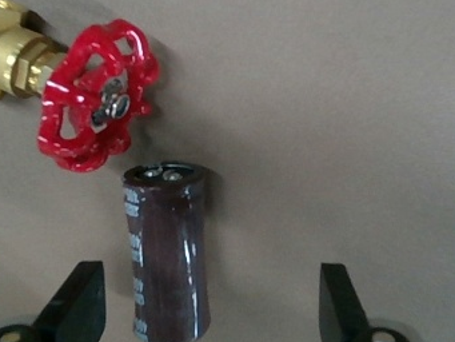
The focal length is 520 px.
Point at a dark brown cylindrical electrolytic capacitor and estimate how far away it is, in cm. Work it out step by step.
Pixel: (168, 251)
Edges: (132, 255), (205, 254)
Span in the image = √((205 − 132)² + (255 − 254)²) = 73 px
Real span ≈ 2.6 cm
Depth = focal length × real span ÷ span in the image = 520 × 2.6 ÷ 73 = 18.5 cm
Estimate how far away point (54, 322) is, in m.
0.122
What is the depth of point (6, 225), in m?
0.209
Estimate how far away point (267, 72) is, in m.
0.193
